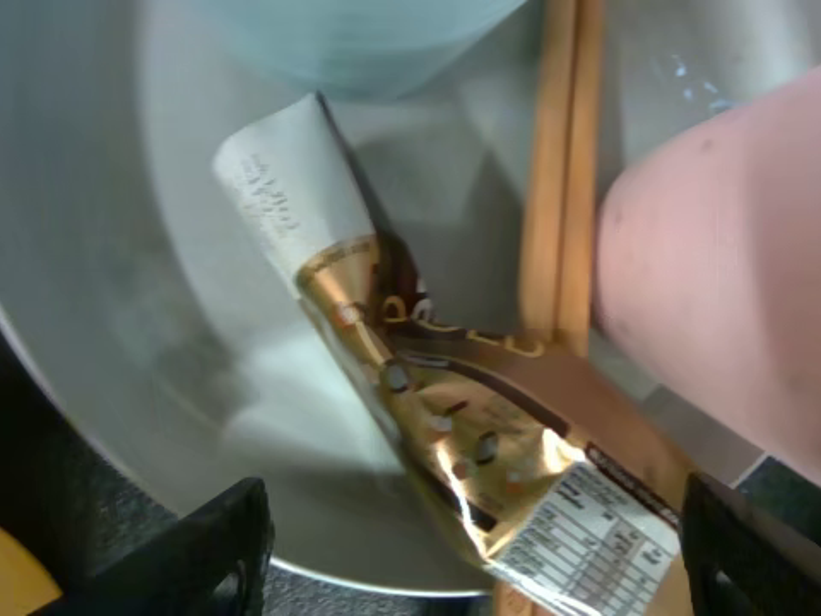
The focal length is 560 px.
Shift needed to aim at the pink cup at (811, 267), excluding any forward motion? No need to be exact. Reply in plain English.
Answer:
Needs 4 centimetres to the right and 5 centimetres up to point at the pink cup at (811, 267).
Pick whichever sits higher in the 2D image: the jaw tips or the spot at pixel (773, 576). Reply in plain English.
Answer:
In the 2D image, the jaw tips appear higher than the spot at pixel (773, 576).
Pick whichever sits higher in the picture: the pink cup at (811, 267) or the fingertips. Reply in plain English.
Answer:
The pink cup at (811, 267) is higher in the picture.
